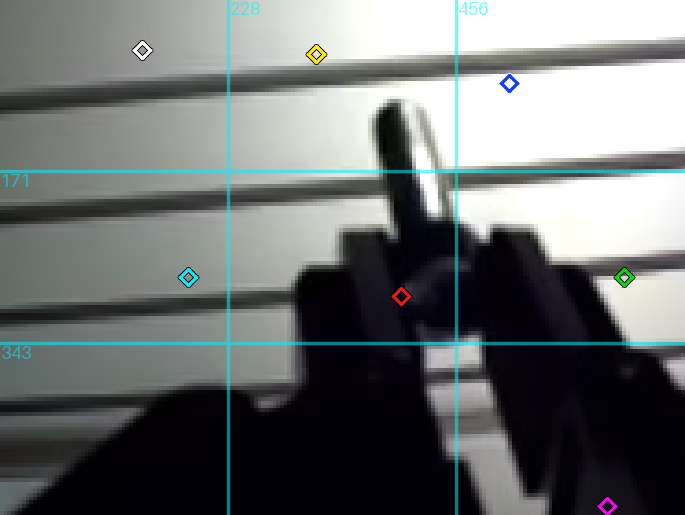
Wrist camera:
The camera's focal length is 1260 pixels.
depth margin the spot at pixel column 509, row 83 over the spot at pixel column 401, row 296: 0.319 m.
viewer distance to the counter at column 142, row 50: 0.458 m.
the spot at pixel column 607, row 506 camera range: 0.125 m.
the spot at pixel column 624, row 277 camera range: 0.540 m.
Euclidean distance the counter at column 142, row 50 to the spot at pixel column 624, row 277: 0.230 m.
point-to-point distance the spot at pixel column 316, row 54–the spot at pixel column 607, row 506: 0.357 m.
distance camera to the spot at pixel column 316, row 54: 0.465 m.
